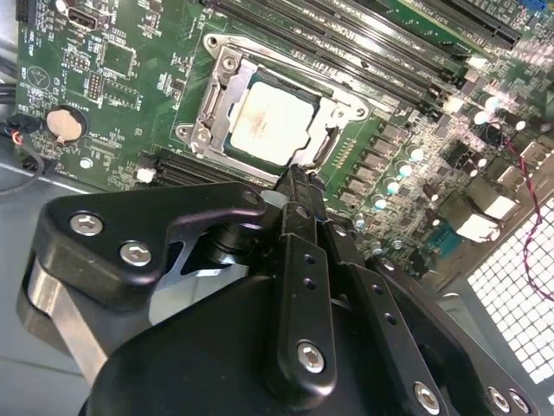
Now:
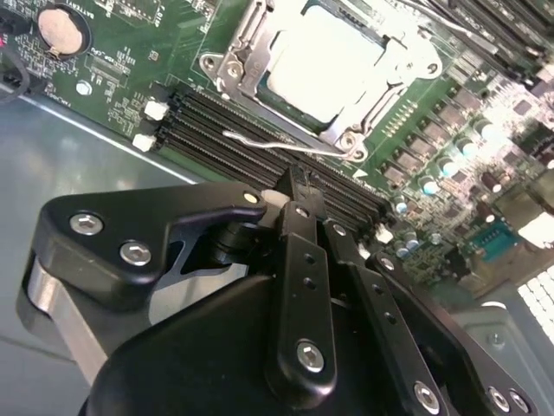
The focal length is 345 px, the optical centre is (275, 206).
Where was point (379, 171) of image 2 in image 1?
[336, 196]
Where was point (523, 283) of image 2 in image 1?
[470, 274]
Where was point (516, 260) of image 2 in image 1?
[464, 254]
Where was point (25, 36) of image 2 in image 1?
[37, 131]
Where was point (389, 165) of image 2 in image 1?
[343, 190]
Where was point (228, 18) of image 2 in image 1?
[193, 97]
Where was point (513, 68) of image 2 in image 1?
[423, 104]
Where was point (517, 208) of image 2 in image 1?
[455, 211]
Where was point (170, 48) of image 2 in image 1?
[150, 125]
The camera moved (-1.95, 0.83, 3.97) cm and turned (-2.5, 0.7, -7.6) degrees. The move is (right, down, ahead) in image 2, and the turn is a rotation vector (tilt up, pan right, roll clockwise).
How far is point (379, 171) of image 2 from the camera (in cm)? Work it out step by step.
In image 1: (336, 196)
Lens distortion: small
Without the rotation = (336, 196) rotated by (2.5, -0.7, 7.6) degrees = (334, 189)
Disparity in x = 334 - 379 = -45 px
Pixels from centre = 334 - 275 = 59 px
Depth = (focal length · move right - pixels from centre · move ahead) / disparity = (345 · (-1.95) - 59 · 3.97) / (-45) = (-672.75 - 234.23) / (-45) = -906.98 / (-45) = 20.2 cm
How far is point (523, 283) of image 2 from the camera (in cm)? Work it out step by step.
In image 1: (470, 274)
Lens distortion: small
Without the rotation = (470, 274) rotated by (2.5, -0.7, 7.6) degrees = (453, 283)
Disparity in x = 453 - 523 = -70 px
Pixels from centre = 453 - 275 = 178 px
Depth = (focal length · move right - pixels from centre · move ahead) / disparity = (345 · (-1.95) - 178 · 3.97) / (-70) = (-672.75 - 706.66) / (-70) = -1379.41 / (-70) = 19.7 cm
